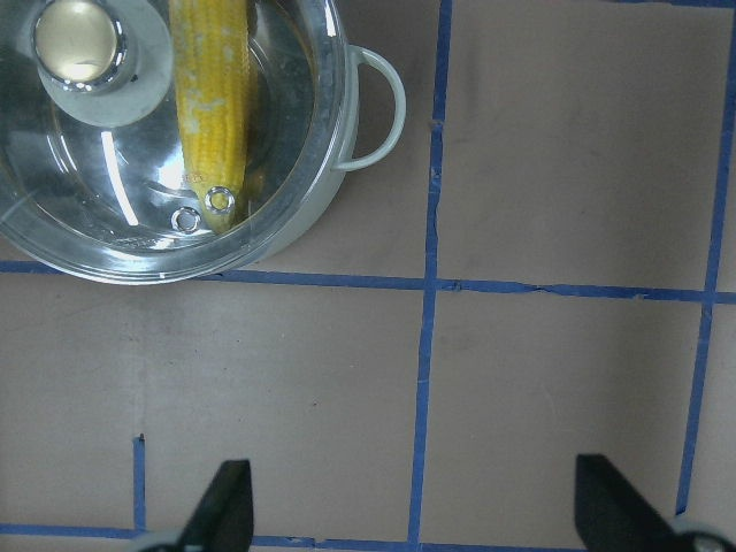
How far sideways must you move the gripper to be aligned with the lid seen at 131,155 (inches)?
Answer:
Left by 7.1 inches
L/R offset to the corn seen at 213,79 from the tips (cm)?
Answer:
Left by 11.4 centimeters
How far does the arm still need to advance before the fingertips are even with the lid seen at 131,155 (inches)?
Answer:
8.8 inches
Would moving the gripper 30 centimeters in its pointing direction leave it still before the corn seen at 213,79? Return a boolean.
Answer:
False
